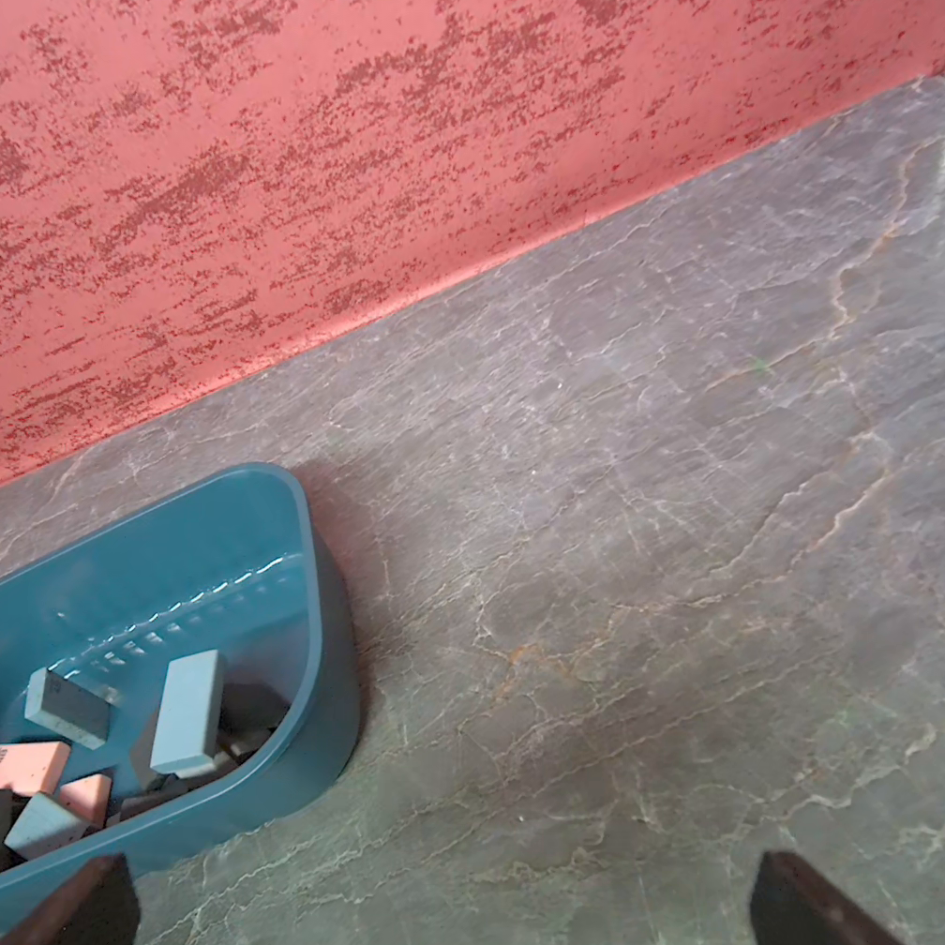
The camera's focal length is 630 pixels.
[request] How far from the camera would you say the storage box located at 233,822 is? Reply in plain English.
[reply] The storage box located at 233,822 has a depth from the camera of 256 millimetres.
[request] Relative to my gripper, is the storage box located at 233,822 on the left or the right? Reply in plain English.
[reply] Relative to my fingers, the storage box located at 233,822 is on my left.
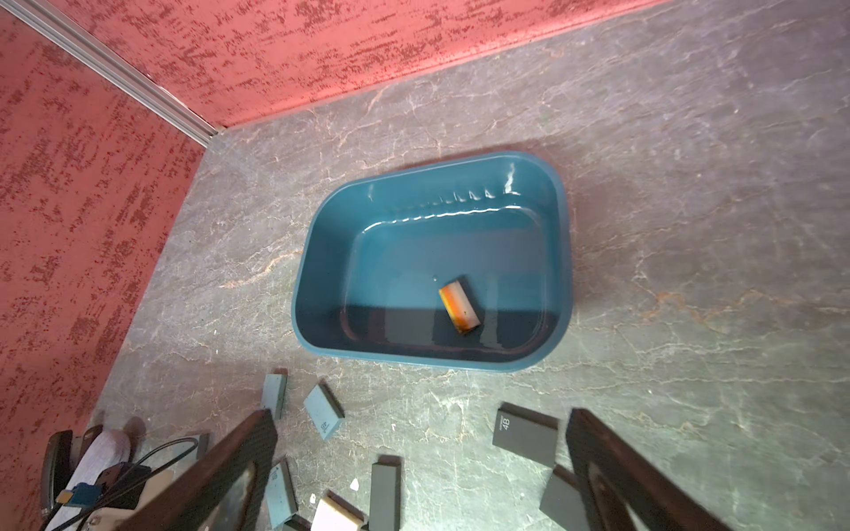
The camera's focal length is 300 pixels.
[request] How far from the camera would you say the storage box located at 319,258 is? Reply in plain English.
[reply] The storage box located at 319,258 has a depth from the camera of 317 millimetres.
[request] Relative to my gripper, is the storage box located at 319,258 on the left or the right? Reply in plain English.
[reply] Relative to my fingers, the storage box located at 319,258 is on my left.
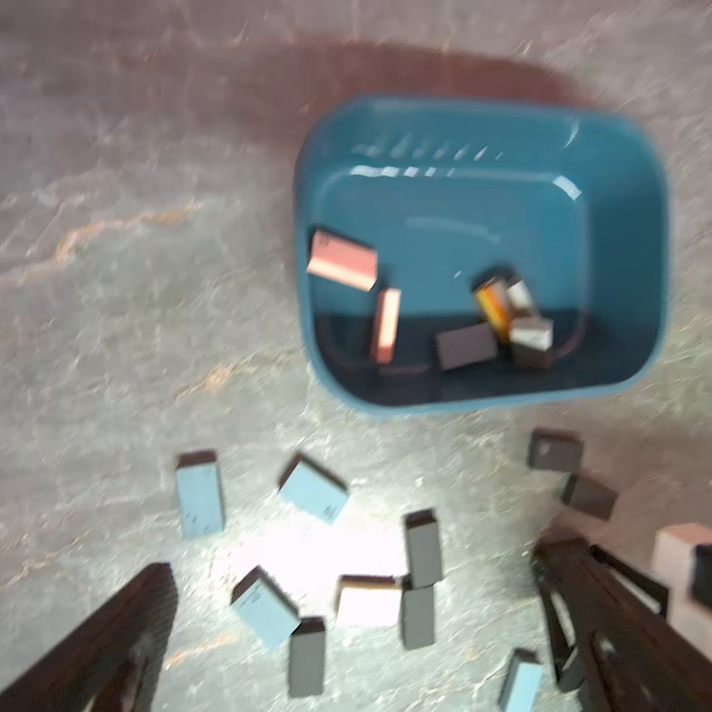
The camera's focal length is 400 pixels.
[request] How far from the camera would you say the pink eraser located at 342,259 is? Reply in plain English.
[reply] The pink eraser located at 342,259 has a depth from the camera of 262 millimetres.
[request] Relative to my gripper, is the pink eraser located at 342,259 on the left or the right? Reply in plain English.
[reply] Relative to my fingers, the pink eraser located at 342,259 is on my left.
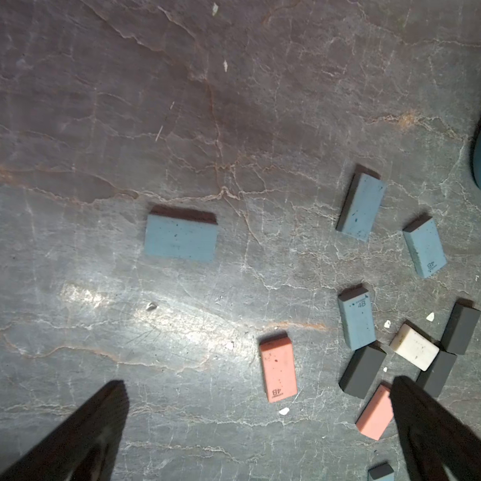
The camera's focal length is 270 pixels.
[request] How far from the camera would you say the pink eraser located at 279,370 is? Reply in plain English.
[reply] The pink eraser located at 279,370 has a depth from the camera of 212 millimetres.
[request] Relative to my gripper, is the pink eraser located at 279,370 on the left or the right? Reply in plain English.
[reply] Relative to my fingers, the pink eraser located at 279,370 is on my right.
